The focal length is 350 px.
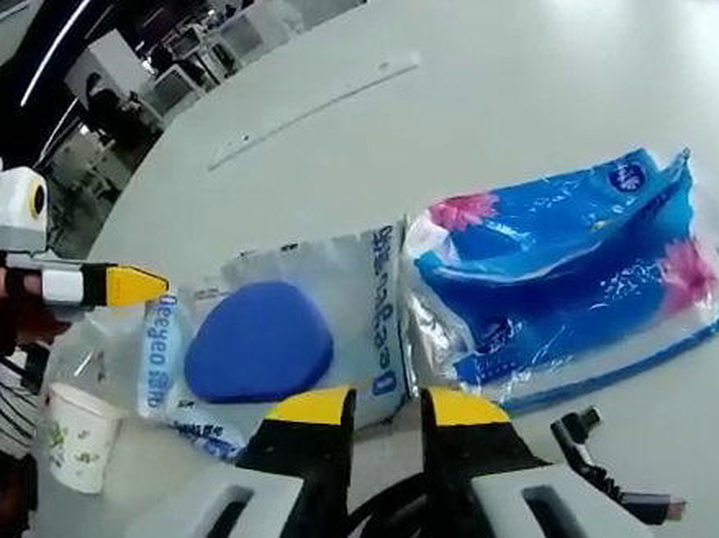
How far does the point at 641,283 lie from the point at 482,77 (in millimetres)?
232

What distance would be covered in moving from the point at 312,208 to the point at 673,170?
9.14 inches

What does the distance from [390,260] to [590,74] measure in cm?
22.6

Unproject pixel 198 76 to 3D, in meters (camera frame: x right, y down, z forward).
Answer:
(-1.426, -1.623, 2.411)

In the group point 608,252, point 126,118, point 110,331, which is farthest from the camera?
point 126,118

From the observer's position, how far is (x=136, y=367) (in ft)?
0.82

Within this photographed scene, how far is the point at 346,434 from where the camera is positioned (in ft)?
0.29

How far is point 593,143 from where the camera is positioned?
165mm

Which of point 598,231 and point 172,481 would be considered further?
point 172,481

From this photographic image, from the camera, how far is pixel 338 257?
199 mm

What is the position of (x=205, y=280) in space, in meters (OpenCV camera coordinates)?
(-0.117, 0.010, 0.245)

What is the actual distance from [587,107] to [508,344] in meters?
0.18

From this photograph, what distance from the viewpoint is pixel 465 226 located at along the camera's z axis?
0.538 feet

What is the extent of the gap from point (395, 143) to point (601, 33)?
25.3 centimetres

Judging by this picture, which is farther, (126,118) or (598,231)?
(126,118)

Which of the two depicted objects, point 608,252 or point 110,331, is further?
point 110,331

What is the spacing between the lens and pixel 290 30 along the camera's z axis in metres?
1.22

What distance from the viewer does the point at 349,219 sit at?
0.754 ft

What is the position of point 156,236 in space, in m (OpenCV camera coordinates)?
(-0.271, -0.038, 0.402)

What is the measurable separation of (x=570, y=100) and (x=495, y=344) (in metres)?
0.19

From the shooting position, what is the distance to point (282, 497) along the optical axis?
60mm

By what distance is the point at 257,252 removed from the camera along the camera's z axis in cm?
22.9

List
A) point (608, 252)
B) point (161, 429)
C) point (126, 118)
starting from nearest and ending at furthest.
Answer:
point (608, 252) < point (161, 429) < point (126, 118)
